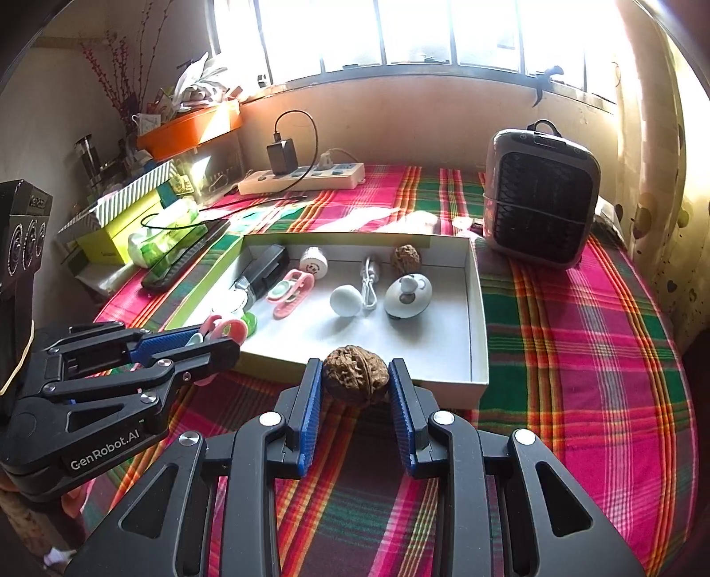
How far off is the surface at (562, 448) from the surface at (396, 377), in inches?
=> around 5.3 inches
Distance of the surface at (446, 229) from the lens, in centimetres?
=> around 30.1 centimetres
